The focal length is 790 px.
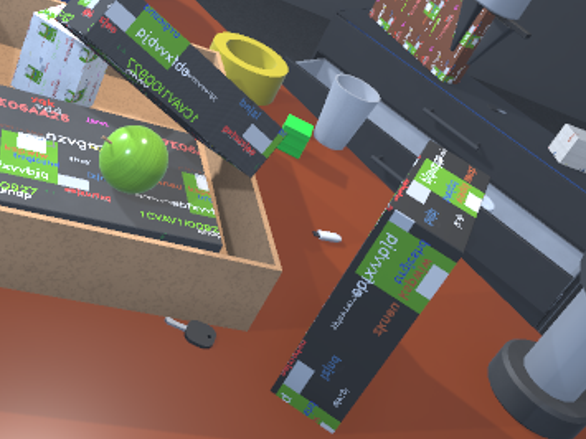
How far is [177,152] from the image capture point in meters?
0.821

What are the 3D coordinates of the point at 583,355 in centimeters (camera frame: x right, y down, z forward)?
(27.1, 12.6, 76.1)

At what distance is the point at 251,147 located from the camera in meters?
0.709

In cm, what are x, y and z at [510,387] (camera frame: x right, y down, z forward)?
(21.1, 16.1, 78.9)

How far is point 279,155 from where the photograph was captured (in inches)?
39.37

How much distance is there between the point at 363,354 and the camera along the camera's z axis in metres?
0.624

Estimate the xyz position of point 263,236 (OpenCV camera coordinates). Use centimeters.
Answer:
(-2.7, 1.5, 71.6)

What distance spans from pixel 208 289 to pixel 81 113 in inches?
9.99

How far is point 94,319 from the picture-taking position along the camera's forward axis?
2.114ft

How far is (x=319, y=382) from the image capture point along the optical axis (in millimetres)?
650

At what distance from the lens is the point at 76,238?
2.001ft

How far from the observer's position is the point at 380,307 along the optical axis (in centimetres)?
60.3

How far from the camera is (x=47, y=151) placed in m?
0.723
